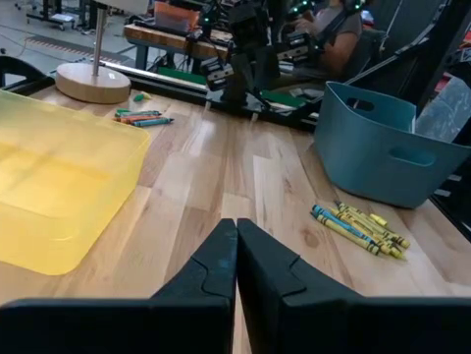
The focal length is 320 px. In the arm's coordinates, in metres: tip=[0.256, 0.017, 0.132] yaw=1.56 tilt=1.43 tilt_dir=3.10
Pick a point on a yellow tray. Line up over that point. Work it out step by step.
Yellow tray: pixel (17, 170)
Where the gripper would land: below the image
Error right in the image: about -0.207 m
Error up in the image: about 0.238 m
Image right, in the arm's axes = (cos(yaw), sin(yaw)) = (cos(1.56), sin(1.56)) = (0.011, 1.000)
Image up, in the arm's axes = (-sin(yaw), cos(yaw)) = (-1.000, 0.011)
Move = error right * image right + error up * image up = -0.207 * (0.011, 1.000) + 0.238 * (-1.000, 0.011) = (-0.240, -0.204) m
New position = tip + move = (0.256, 0.017) + (-0.240, -0.204) = (0.016, -0.187) m
Length of the move = sqrt((-0.240)^2 + (-0.204)^2) = 0.315 m
Lined up before the move (within 0.02 m)? 0.315 >= 0.02, so no
